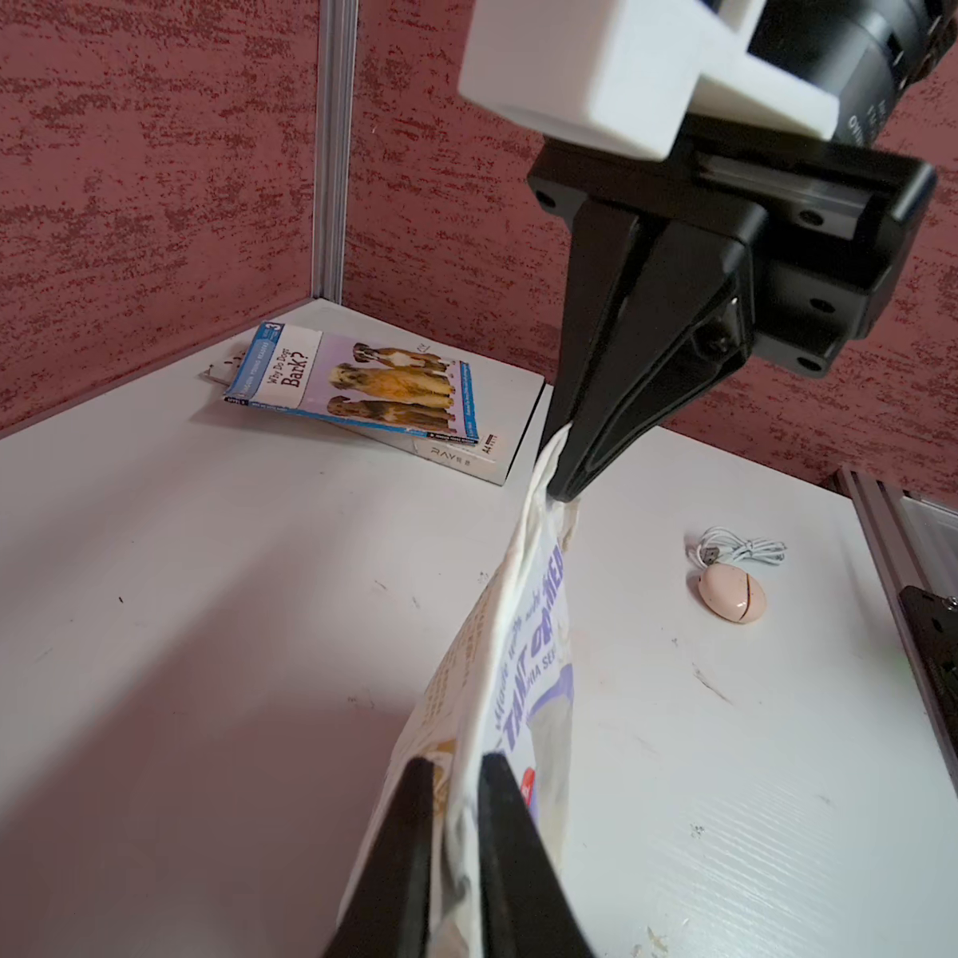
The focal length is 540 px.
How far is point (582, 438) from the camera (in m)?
0.161
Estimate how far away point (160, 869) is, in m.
0.233
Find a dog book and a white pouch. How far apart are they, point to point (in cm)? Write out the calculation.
Dog book: at (315, 374), depth ≈ 52.8 cm
White pouch: at (496, 703), depth ≈ 10.1 cm
Offset in the image plane ≈ 19.8 cm
Depth offset = 52.8 − 10.1 = 42.7 cm
Distance = √(offset in the image plane² + depth offset²) = √(19.8² + 42.7²) = 47.1 cm
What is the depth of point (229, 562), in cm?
36.9
